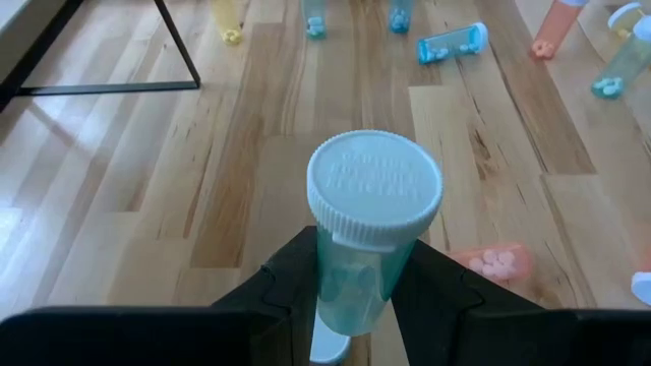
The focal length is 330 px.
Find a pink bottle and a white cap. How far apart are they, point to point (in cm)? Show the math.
Pink bottle: pixel (559, 29), depth ≈ 29.4 cm
White cap: pixel (373, 174), depth ≈ 6.6 cm
Gap in the image plane ≈ 24.3 cm
Depth gap = 29.4 - 6.6 = 22.8 cm
Total distance = sqrt(gap in the image plane^2 + depth gap^2) = sqrt(24.3^2 + 22.8^2) = 33.3 cm
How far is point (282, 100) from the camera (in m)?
0.311
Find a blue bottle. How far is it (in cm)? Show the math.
Position in the image: (464, 41)
Opposite edges: (417, 56), (487, 35)
Size in the image = sqrt((487 - 417)^2 + (56 - 35)^2) = 73 px
Real size ≈ 6.8 cm
Depth = focal length * real size / size in the image = 330 * 6.8 / 73 = 30.7 cm
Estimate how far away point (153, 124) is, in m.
0.307
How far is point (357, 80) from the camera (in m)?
0.317
